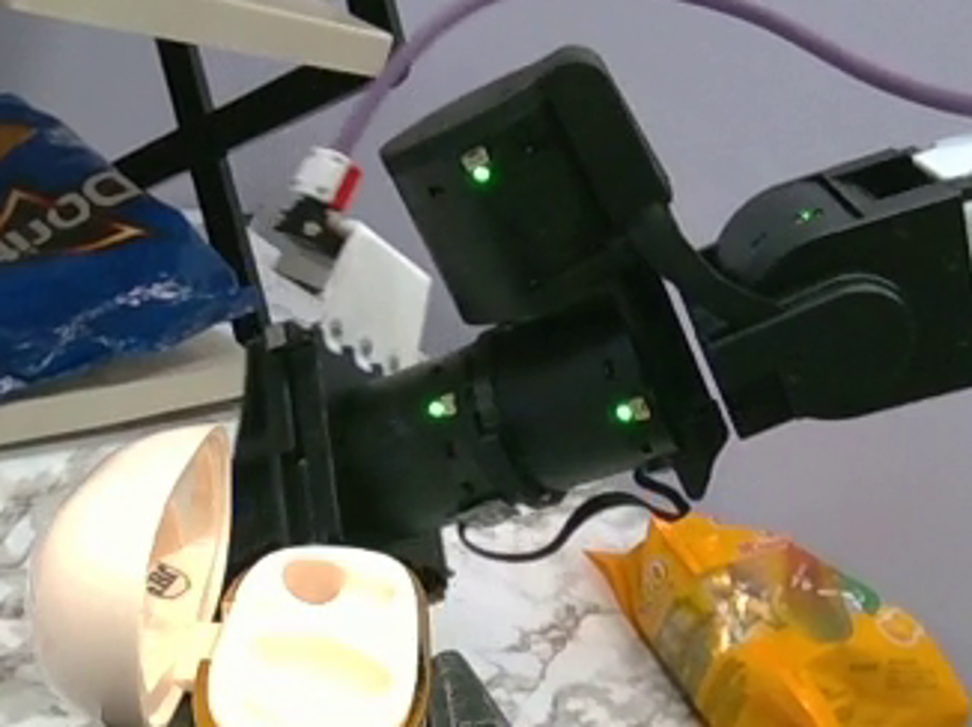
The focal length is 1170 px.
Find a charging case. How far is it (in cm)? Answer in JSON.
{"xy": [299, 665], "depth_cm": 11.9}
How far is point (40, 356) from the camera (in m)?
0.571
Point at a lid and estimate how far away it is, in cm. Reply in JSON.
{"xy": [129, 561], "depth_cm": 11.6}
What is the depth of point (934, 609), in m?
0.768
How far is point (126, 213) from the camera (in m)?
0.635
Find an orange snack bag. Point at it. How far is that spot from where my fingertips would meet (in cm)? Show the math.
Where the fingertips would meet: pixel (321, 680), depth ~ 14.9 cm
Orange snack bag: pixel (818, 683), depth ~ 58.5 cm
Forward = object depth - fingertip depth = 58.5 - 14.9 = 43.6 cm
Right of the fingertips ~ 23.1 cm
Down from the fingertips ~ 5.7 cm
Distance = sqrt(forward**2 + right**2 + down**2) = sqrt(43.6**2 + 23.1**2 + 5.7**2) = 49.7 cm
